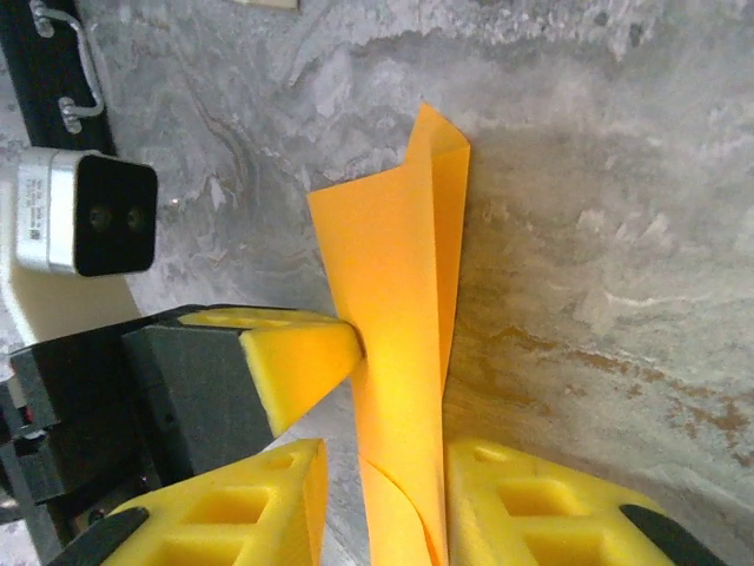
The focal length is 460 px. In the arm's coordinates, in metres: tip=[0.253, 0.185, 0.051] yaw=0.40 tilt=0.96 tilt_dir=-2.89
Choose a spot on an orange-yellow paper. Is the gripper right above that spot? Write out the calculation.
Orange-yellow paper: pixel (389, 226)
Spot straight below the gripper: (506, 396)
Gap right in the picture ~ -0.042 m
Gap up in the picture ~ 0.036 m
Picture right, in the arm's axes = (cos(yaw), sin(yaw)) = (cos(0.40), sin(0.40)) = (0.921, 0.389)
Picture up, in the arm's axes = (-sin(yaw), cos(yaw)) = (-0.389, 0.921)
Move = gap right * picture right + gap up * picture up = -0.042 * (0.921, 0.389) + 0.036 * (-0.389, 0.921) = (-0.053, 0.017) m
Goal = tip + move = (0.253, 0.185) + (-0.053, 0.017) = (0.200, 0.202) m
Length of the move = sqrt((-0.053)**2 + 0.017**2) = 0.056 m
Lined up (within 0.02 m)? 0.056 >= 0.02, so no
